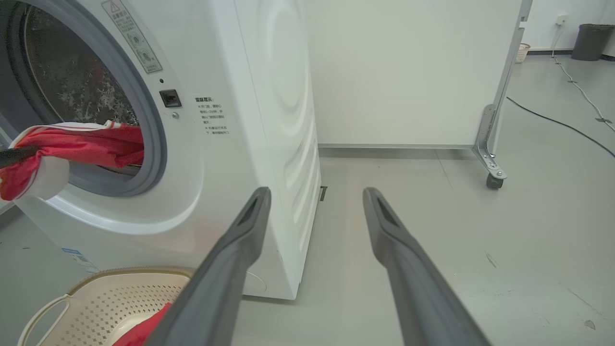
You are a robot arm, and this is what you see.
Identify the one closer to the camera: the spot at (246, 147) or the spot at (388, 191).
the spot at (246, 147)

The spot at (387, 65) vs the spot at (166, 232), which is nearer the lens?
the spot at (166, 232)

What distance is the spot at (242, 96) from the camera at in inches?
about 10.5 inches

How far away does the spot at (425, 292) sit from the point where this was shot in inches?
about 2.5 inches

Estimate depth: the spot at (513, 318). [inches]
about 17.3 inches

